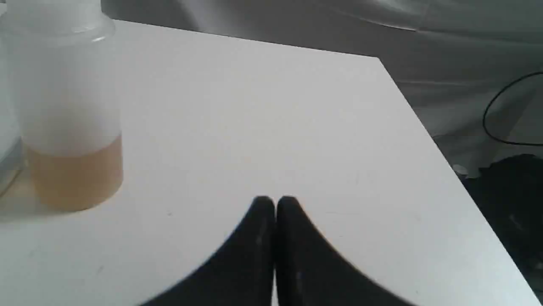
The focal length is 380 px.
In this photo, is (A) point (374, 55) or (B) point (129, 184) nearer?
(B) point (129, 184)

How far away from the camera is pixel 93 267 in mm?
279

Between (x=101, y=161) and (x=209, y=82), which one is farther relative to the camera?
(x=209, y=82)

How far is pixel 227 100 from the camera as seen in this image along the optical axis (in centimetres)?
50.2

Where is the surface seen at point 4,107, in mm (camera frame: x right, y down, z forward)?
(-275, -37, 393)

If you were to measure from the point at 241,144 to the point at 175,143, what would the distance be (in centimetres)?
7.3

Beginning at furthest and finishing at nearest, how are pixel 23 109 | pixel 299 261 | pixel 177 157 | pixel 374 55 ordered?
1. pixel 374 55
2. pixel 177 157
3. pixel 23 109
4. pixel 299 261

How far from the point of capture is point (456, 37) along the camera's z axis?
119.1 centimetres

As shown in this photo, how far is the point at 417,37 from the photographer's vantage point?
119.3 cm

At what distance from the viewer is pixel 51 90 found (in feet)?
0.817

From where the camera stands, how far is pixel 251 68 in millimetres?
591

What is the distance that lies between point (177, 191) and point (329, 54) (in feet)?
1.481

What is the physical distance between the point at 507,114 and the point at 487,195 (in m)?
0.365

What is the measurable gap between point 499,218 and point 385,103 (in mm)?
779

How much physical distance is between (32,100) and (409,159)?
405 millimetres

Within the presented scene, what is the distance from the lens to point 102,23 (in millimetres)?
257

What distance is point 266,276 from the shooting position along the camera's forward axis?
0.074 metres

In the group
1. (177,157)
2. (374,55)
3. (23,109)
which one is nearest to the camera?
(23,109)

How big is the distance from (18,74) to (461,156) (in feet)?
5.178

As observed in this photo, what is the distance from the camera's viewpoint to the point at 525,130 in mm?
1322

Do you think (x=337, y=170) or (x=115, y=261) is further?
(x=337, y=170)

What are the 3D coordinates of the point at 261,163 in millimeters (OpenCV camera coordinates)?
(-11, 21, 413)

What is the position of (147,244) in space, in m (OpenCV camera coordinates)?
(-0.099, 0.080, 0.305)
